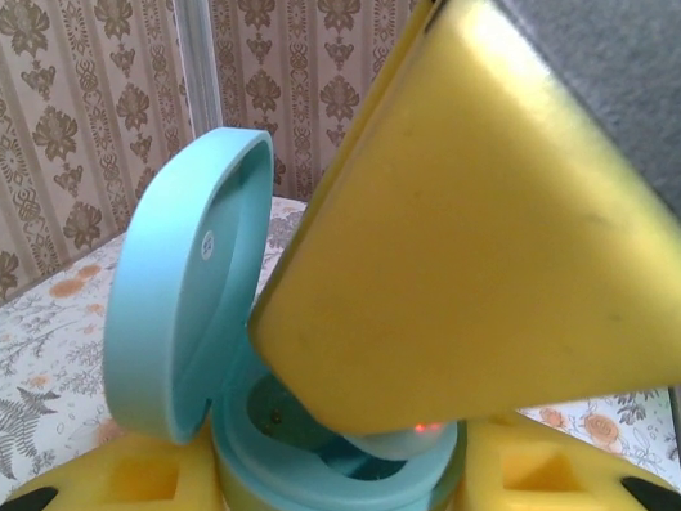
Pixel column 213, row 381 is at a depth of 3 in.
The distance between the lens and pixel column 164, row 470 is 3 in.
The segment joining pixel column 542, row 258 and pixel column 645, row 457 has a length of 18 in.
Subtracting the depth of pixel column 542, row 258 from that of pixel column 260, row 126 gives 33 in.
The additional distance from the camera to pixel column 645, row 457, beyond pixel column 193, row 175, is 14 in.
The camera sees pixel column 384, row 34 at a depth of 28 in.
